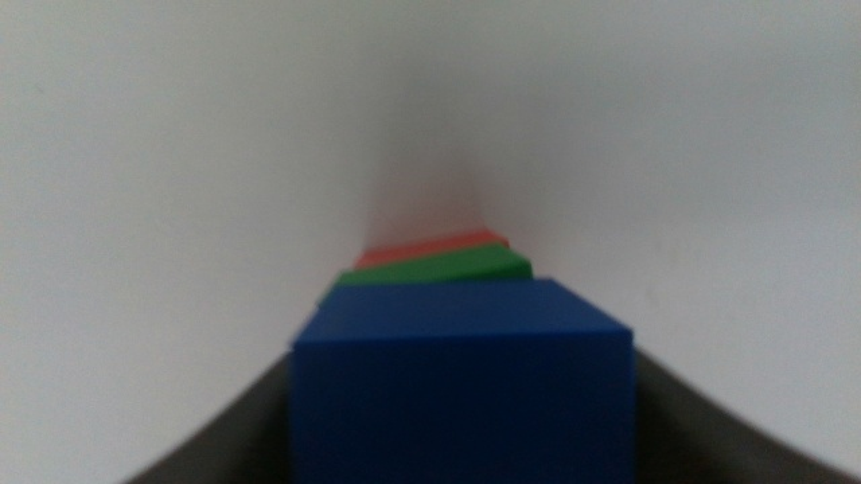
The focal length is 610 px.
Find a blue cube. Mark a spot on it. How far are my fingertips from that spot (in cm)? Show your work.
Where the fingertips would meet: at (450, 400), depth ≈ 11.9 cm
Blue cube: at (462, 378), depth ≈ 9.5 cm
Ahead = object depth − fingertip depth = 9.5 − 11.9 = -2.4 cm
Right of the fingertips ≈ 0.1 cm
Down from the fingertips ≈ -1.0 cm
Distance = √(ahead² + right² + down²) = √((-2.4)² + 0.1² + (-1.0)²) = 2.6 cm
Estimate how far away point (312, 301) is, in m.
0.233
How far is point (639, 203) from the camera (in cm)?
23.9
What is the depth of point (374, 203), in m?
0.232
